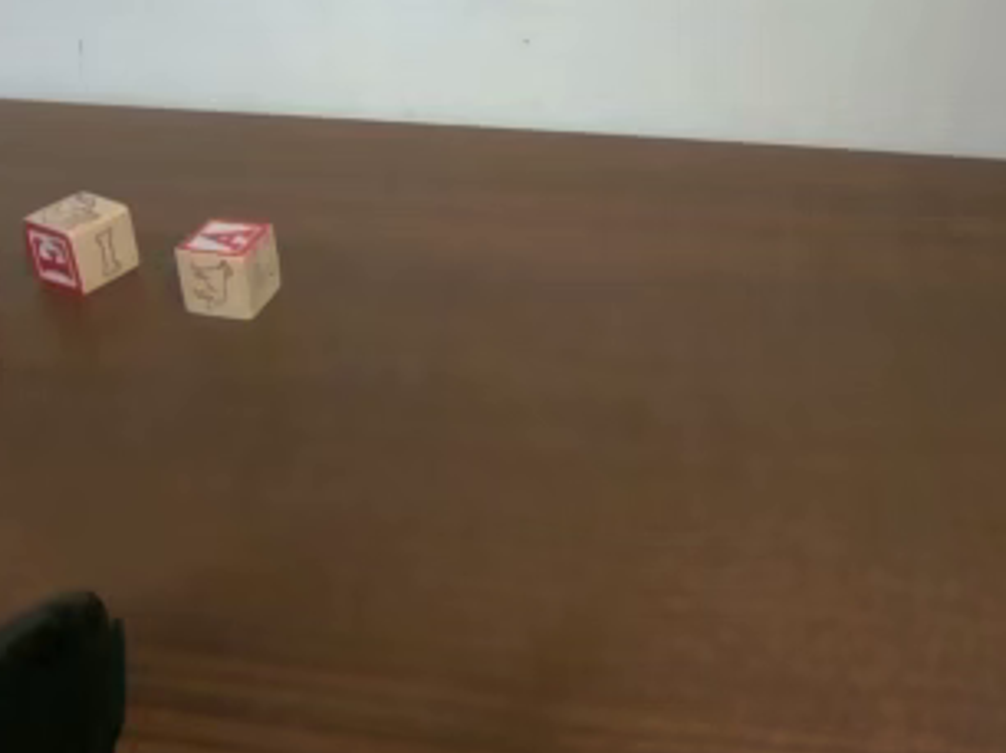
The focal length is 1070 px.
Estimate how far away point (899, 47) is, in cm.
59.9
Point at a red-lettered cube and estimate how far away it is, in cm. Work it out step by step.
Position in the image: (80, 231)
Edge pixels: (82, 195), (82, 291)
Size in pixels = 291 - 195 = 96 px
Physical size ≈ 4.2 cm
Distance from the camera = focal length * physical size / size in pixels = 1070 * 4.2 / 96 = 46.8 cm
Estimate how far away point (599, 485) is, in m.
0.367
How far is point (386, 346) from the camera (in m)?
0.433
